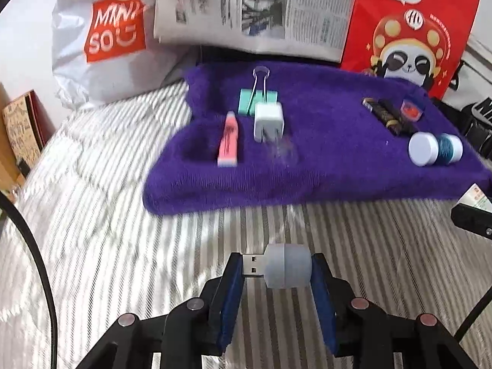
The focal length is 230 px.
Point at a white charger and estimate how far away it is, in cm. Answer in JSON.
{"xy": [267, 121], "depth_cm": 20.0}
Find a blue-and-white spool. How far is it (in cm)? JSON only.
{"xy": [434, 147], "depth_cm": 20.2}
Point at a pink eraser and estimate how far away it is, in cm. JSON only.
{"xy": [228, 141], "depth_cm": 19.2}
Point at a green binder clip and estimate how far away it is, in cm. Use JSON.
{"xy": [256, 98], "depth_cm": 23.6}
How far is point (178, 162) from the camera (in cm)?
14.5
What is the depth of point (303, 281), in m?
0.106
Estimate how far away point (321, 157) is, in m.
0.209
